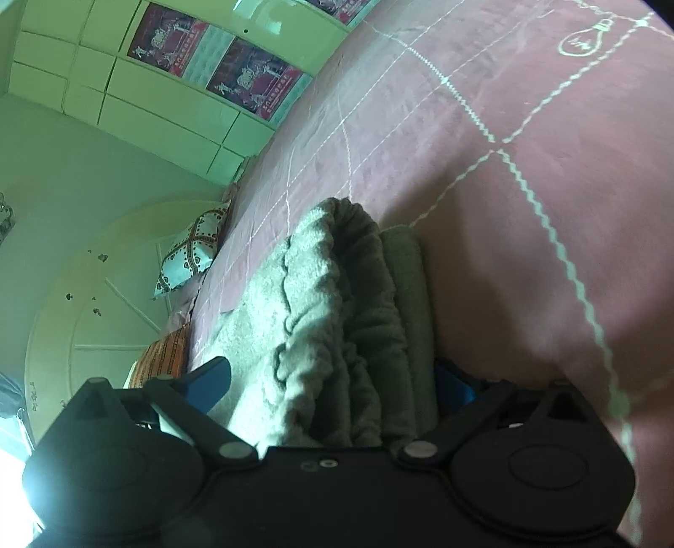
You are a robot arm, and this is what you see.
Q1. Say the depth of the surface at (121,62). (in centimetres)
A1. 123.8

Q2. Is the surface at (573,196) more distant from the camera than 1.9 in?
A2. yes

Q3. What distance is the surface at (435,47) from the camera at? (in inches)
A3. 11.2

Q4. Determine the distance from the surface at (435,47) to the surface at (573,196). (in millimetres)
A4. 308

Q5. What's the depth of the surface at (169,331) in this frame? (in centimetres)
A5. 100.7

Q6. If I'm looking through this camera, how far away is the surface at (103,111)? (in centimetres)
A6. 147.6

